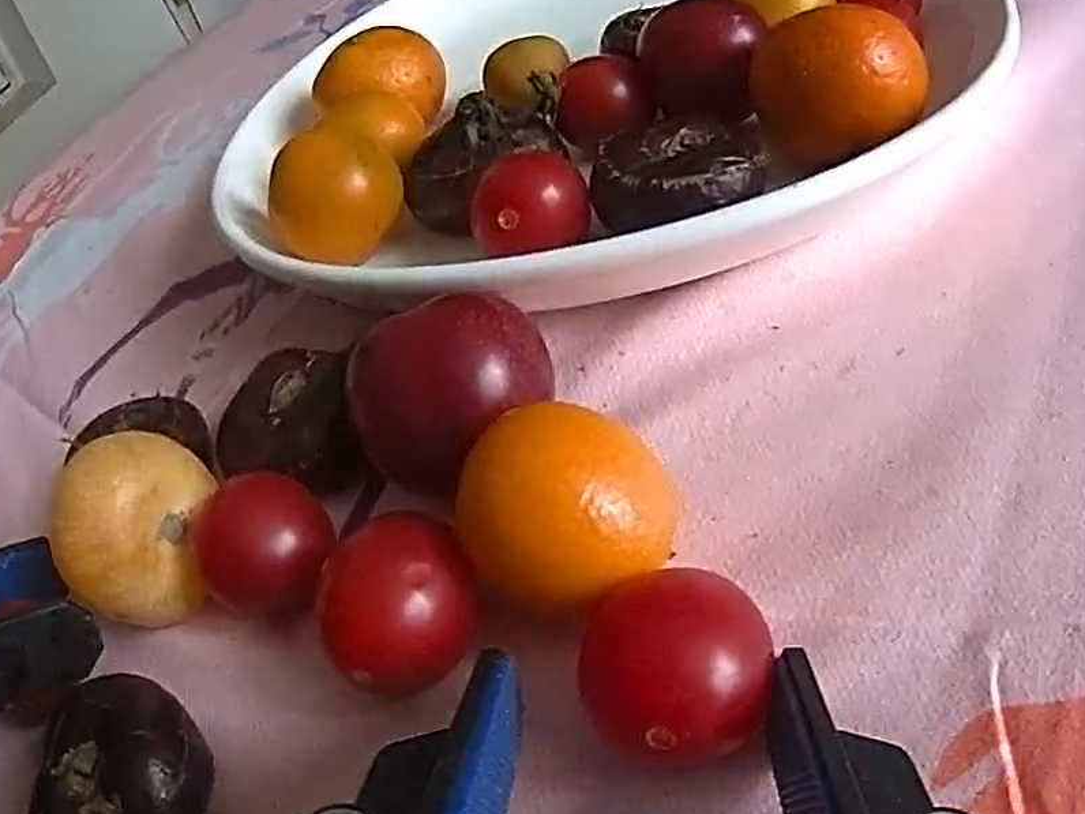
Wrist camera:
Q1. Would it be false to say the dark round fruit at pixel 130,772 is to the right of the red tomato at pixel 675,655 from the camera's view?
A1. yes

Q2. If the right half of the photo were blacked out, could you still see the dark round fruit at pixel 130,772?
A2. yes

